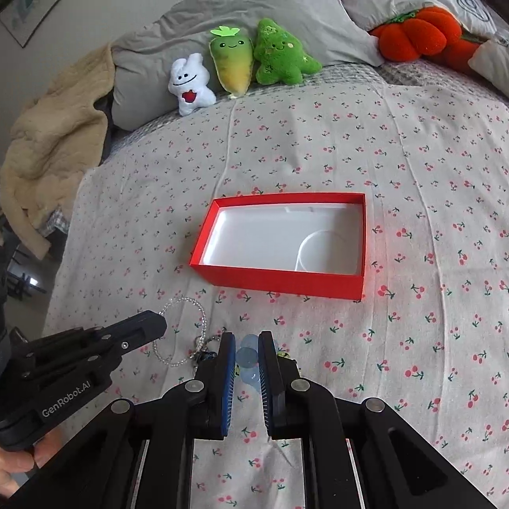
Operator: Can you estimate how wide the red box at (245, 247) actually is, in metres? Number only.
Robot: 0.106
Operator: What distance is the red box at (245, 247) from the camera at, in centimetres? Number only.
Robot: 26.4
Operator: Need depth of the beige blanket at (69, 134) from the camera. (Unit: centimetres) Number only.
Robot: 61.6
